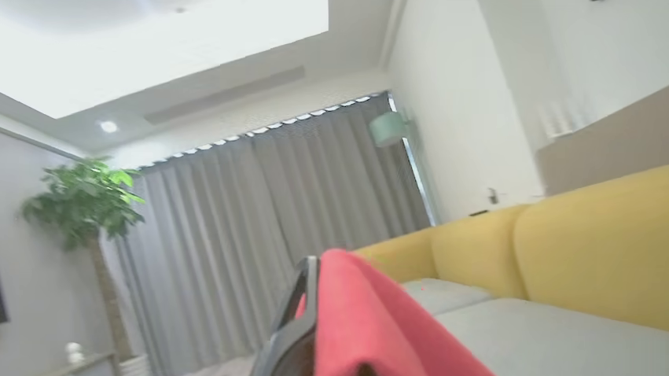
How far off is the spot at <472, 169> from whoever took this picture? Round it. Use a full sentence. The depth at the spot at <472, 169> is 252 cm.
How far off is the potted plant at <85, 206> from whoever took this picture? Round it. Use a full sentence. The depth at the potted plant at <85, 206> is 276 cm.
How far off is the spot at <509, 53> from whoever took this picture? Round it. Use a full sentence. The depth at the spot at <509, 53> is 191 cm.
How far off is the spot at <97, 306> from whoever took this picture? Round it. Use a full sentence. The depth at the spot at <97, 306> is 301 cm.
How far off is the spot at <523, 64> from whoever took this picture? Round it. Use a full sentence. The depth at the spot at <523, 64> is 190 cm.
